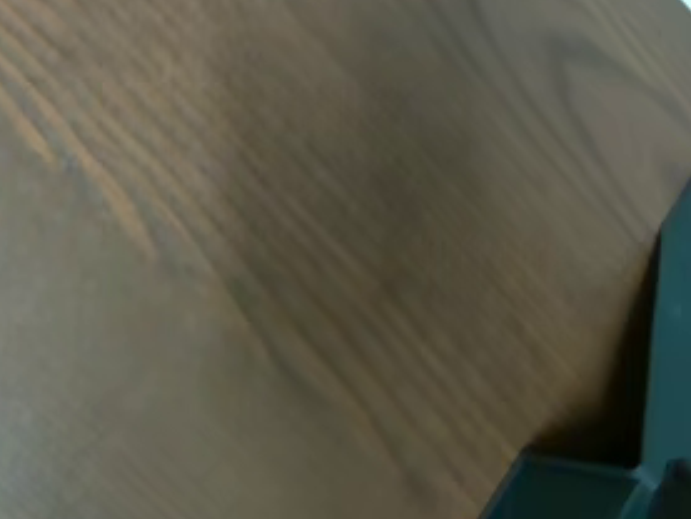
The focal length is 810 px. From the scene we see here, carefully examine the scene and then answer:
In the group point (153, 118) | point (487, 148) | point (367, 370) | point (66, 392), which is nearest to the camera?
point (66, 392)

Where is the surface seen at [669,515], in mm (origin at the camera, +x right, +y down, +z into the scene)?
(36, 28, 95)

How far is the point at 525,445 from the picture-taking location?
1.441 feet

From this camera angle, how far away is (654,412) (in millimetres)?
411

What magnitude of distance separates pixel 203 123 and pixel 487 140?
161 mm

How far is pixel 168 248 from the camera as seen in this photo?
1.217ft

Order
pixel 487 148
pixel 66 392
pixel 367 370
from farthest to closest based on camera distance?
pixel 487 148 > pixel 367 370 > pixel 66 392

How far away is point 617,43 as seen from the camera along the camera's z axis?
49.9 centimetres

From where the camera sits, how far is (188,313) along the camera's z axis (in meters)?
0.372

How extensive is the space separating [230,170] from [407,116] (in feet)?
0.343

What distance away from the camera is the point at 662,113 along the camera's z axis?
1.662 ft

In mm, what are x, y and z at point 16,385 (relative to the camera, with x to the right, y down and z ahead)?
(-141, 54, 337)

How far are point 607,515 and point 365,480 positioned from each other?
0.108 meters

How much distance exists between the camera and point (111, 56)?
0.368 m

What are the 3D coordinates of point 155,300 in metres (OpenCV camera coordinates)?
(-0.087, 0.019, 0.366)

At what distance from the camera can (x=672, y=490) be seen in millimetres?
95

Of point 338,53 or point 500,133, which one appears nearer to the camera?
point 338,53

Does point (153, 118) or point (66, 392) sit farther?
point (153, 118)

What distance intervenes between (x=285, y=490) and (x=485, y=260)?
0.159 metres

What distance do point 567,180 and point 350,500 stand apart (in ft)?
0.706

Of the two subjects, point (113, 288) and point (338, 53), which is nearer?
point (113, 288)

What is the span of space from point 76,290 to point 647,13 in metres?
0.383

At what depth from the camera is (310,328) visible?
396 mm
